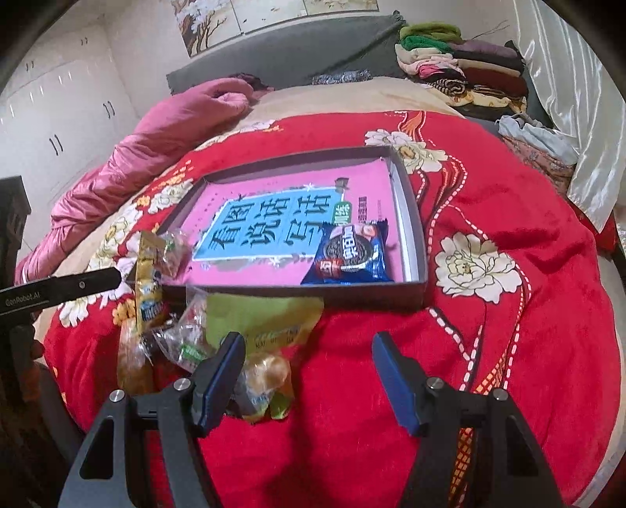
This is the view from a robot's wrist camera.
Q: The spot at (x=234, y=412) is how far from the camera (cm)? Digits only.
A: 14.4
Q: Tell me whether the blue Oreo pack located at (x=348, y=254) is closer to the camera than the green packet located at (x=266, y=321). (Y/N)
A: N.
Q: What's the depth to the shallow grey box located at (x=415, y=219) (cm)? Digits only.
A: 18.7
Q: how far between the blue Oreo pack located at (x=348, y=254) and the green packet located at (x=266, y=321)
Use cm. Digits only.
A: 7.7
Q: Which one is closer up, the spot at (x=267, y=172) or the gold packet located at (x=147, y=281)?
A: gold packet located at (x=147, y=281)
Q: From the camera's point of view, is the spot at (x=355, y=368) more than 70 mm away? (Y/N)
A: Y.
